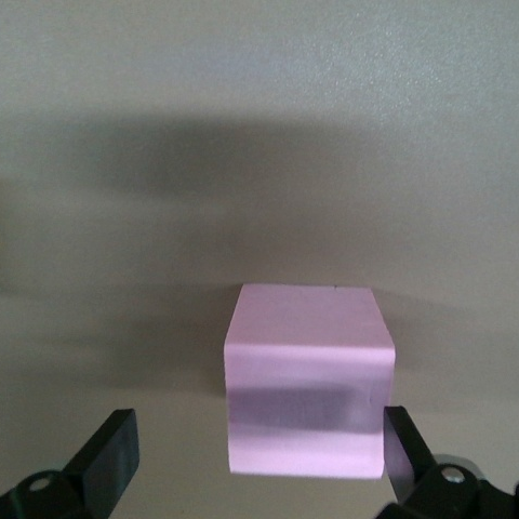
Range to the pink block @ column 309, row 350 in cm?
Answer:
15.3 centimetres.
Which way should the end effector shift to line up with the pink block @ column 309, row 350, left or right?
Answer:
Right.
Figure out if the end effector must move up or down in its own image frame to point at the pink block @ column 309, row 350.
Answer:
Up.
